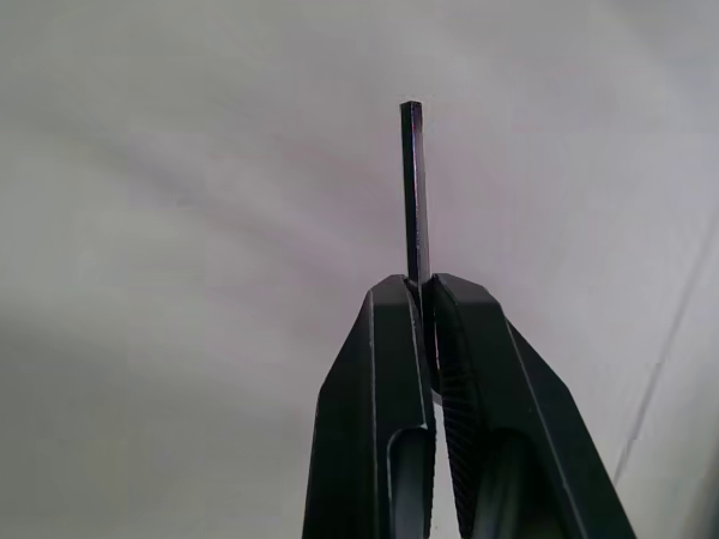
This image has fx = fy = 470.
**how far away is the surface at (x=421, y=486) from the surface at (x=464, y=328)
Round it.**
2 centimetres

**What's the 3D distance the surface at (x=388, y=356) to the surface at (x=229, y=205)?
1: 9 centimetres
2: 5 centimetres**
1

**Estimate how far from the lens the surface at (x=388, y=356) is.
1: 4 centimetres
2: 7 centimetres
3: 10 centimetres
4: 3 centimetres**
2

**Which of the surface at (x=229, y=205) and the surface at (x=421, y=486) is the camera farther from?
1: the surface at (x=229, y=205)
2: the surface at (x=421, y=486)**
1

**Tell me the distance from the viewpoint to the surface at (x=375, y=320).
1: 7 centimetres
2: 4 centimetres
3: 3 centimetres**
1

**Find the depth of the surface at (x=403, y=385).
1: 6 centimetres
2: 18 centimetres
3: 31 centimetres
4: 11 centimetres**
1

